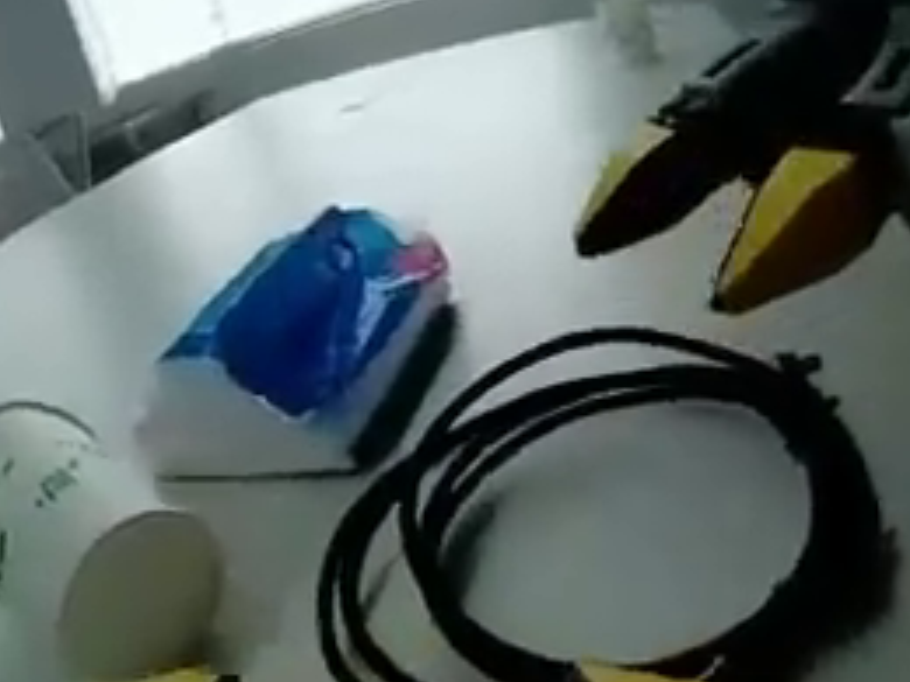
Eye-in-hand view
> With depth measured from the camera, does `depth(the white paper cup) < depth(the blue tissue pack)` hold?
Yes.
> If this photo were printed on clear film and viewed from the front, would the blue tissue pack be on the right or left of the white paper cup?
Right.
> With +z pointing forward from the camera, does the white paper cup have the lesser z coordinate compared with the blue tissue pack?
Yes.
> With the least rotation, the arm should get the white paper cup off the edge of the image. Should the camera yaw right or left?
Right.
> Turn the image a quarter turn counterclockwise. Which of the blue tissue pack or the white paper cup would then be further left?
The blue tissue pack.
